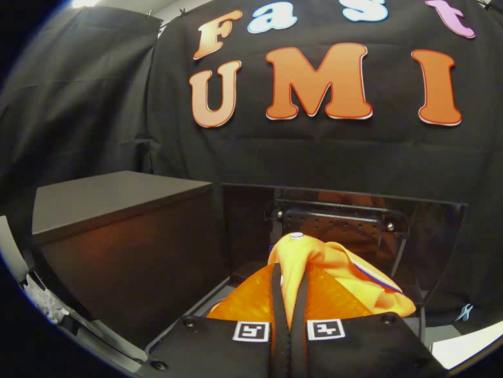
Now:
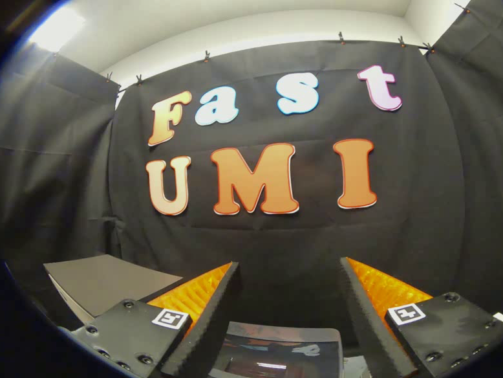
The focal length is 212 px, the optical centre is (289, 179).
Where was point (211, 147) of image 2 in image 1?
[265, 50]
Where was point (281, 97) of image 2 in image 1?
[346, 8]
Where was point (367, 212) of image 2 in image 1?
[451, 133]
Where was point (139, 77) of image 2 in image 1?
[183, 11]
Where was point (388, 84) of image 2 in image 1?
[458, 16]
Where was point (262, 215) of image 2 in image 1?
[326, 120]
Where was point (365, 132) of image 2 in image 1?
[443, 49]
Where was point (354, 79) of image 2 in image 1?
[422, 5]
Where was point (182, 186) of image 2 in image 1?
[230, 92]
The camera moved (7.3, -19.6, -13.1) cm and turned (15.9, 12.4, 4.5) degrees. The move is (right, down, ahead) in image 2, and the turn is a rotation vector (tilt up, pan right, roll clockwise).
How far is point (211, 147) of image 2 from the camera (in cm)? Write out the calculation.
Match in image 1: (265, 50)
Lens distortion: too large to triangulate
Estimated depth ≈ 94.3 cm
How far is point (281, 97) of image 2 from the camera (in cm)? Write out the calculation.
Match in image 1: (346, 8)
Lens distortion: too large to triangulate
Estimated depth ≈ 91.7 cm
